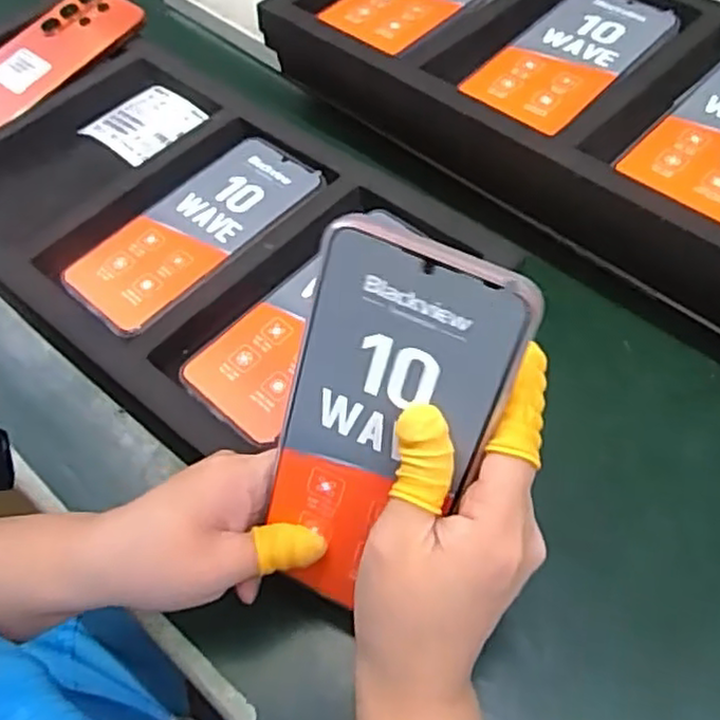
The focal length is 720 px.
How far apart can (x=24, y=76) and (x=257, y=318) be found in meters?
0.32

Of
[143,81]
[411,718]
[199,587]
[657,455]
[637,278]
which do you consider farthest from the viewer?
[143,81]

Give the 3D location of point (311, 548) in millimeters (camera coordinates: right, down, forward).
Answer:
(-21, 81, 312)

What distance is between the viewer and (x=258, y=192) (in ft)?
1.60

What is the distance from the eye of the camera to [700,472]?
0.38 meters

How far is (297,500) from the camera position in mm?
312

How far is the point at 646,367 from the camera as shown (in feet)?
1.36

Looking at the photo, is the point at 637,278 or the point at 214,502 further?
the point at 637,278

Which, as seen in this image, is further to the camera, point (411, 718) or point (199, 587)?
point (199, 587)

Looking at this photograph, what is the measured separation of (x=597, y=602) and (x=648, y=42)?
1.207ft

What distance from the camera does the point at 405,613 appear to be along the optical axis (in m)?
0.26

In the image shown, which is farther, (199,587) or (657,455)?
(657,455)

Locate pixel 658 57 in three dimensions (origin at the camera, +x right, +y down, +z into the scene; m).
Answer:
(0.194, -0.197, 0.470)

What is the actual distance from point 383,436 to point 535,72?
0.31 m

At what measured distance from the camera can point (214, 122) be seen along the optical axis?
526 millimetres

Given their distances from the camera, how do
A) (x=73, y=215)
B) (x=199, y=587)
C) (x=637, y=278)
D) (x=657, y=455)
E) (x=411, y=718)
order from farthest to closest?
(x=73, y=215) → (x=637, y=278) → (x=657, y=455) → (x=199, y=587) → (x=411, y=718)

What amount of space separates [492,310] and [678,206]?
203mm

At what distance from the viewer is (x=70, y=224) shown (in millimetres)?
474

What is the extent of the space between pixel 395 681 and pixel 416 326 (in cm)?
12.7

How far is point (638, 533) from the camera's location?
1.197 ft

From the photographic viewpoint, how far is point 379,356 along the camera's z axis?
0.876 ft

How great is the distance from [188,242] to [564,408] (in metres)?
0.25

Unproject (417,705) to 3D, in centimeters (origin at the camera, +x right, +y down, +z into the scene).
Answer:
(2.0, 12.2, 25.6)
